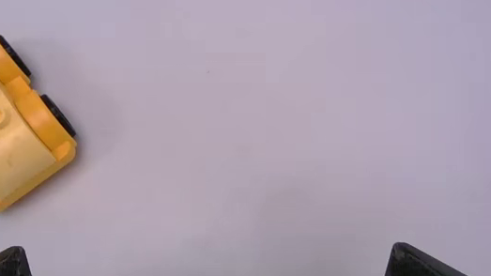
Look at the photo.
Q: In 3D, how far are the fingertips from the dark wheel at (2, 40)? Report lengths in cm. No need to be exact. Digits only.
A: 17
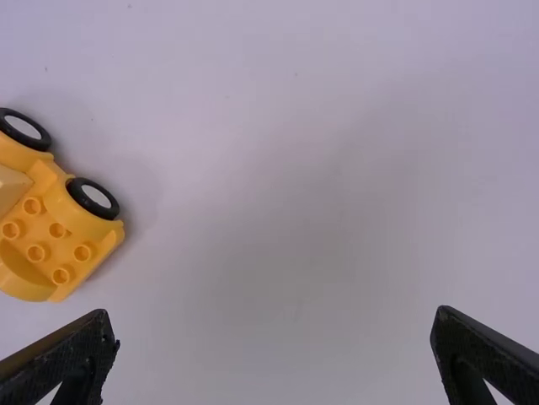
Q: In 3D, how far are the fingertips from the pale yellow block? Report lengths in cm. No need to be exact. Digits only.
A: 13
